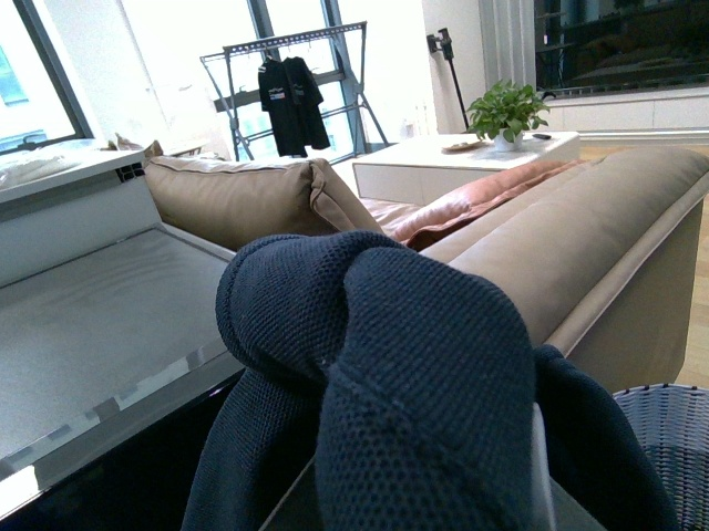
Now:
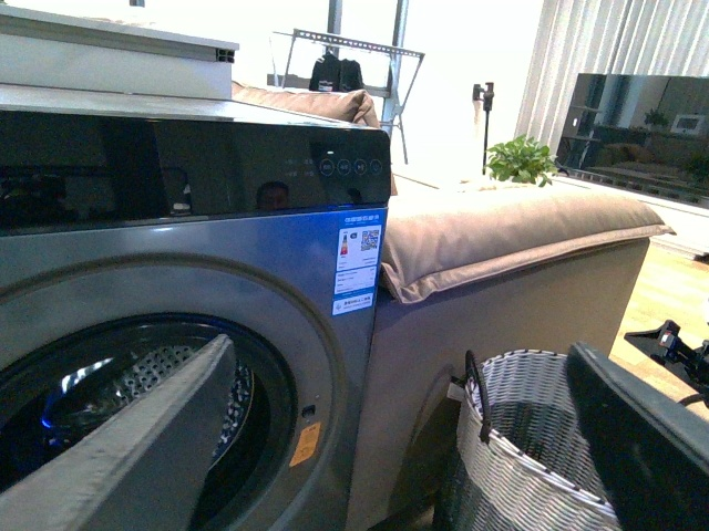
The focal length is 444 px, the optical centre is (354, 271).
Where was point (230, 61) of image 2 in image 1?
[140, 173]
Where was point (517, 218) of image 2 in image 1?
[555, 260]
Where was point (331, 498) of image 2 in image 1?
out of view
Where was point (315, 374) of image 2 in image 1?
out of view
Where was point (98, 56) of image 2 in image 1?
out of view
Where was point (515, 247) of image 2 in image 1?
[565, 302]
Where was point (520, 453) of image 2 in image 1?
out of view
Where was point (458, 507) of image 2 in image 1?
out of view
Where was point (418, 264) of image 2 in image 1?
hidden
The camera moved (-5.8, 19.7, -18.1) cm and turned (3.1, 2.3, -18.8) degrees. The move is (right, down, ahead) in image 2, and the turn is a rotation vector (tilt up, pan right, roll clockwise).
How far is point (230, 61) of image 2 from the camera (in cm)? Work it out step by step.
In image 1: (140, 173)
Lens distortion: small
Without the rotation = (140, 173) rotated by (-3.1, -2.3, 18.8) degrees = (161, 129)
Disparity in x = 161 - 230 = -69 px
Pixels from centre = 161 - 354 = -193 px
Depth = (focal length * move right - pixels from centre * move ahead) / disparity = (444 * (-5.8) - (-193) * (-18.1)) / (-69) = (-2575.2 - 3493.3) / (-69) = -6068.5 / (-69) = 87.9 cm
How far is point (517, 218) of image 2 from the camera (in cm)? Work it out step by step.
In image 1: (555, 260)
Lens distortion: small
Without the rotation = (555, 260) rotated by (-3.1, -2.3, 18.8) degrees = (524, 345)
Disparity in y = 345 - 218 = 127 px
Pixels from centre = 345 - 271 = 74 px
Depth = (focal length * move down - pixels from centre * move ahead) / disparity = (444 * 19.7 - 74 * (-18.1)) / 127 = (8746.8 - (-1339.4)) / 127 = 10086.2 / 127 = 79.4 cm
